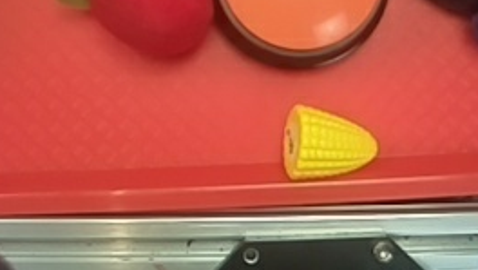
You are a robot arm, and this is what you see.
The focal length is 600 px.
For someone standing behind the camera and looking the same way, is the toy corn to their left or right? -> right
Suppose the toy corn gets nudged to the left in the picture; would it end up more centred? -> yes
